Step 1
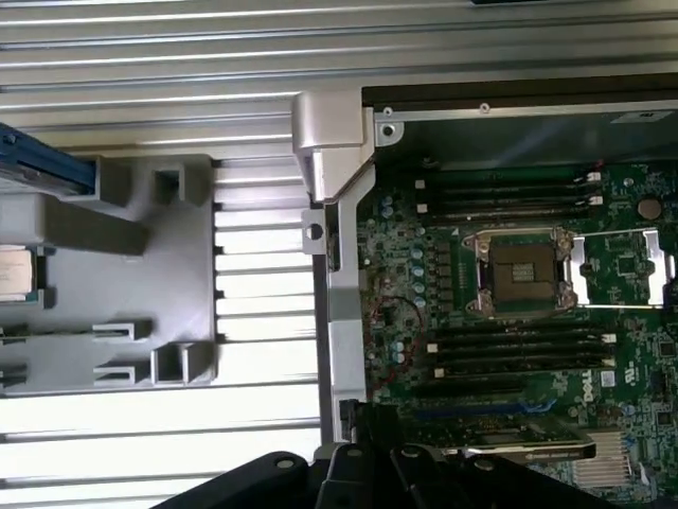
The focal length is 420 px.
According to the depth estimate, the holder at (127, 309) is 369 millimeters from the camera.
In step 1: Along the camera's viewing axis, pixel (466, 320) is 358 millimeters out.
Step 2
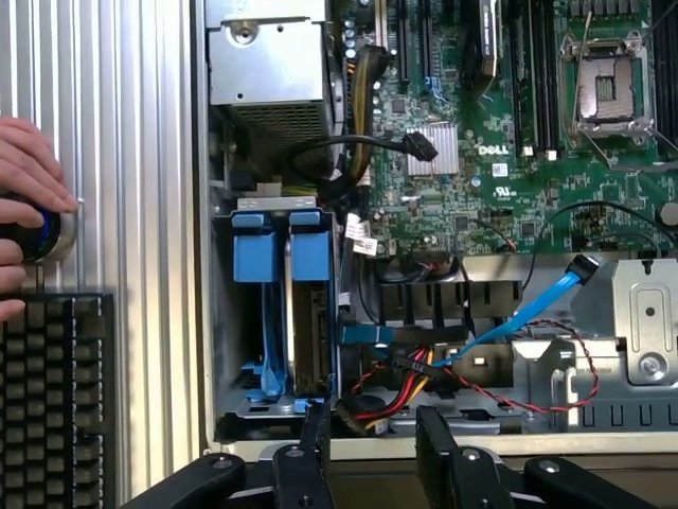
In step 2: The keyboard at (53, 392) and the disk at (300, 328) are 268 millimeters apart.
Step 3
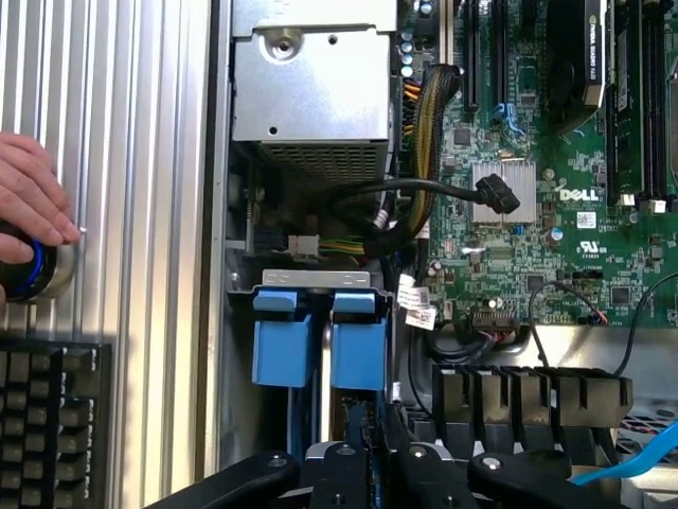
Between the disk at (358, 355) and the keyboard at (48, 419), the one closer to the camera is the disk.
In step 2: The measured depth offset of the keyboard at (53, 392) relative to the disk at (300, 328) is 120 millimeters.
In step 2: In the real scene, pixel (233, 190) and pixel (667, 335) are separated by 307 millimeters, point to point.
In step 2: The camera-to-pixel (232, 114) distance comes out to 243 millimeters.
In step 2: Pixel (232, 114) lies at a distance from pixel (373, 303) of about 209 millimeters.
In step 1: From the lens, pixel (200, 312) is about 371 millimeters away.
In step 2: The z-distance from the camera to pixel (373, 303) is 381 millimeters.
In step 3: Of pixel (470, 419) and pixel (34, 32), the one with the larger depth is pixel (34, 32).
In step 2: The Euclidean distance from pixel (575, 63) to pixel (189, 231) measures 386 millimeters.
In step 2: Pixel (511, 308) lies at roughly 293 millimeters from the camera.
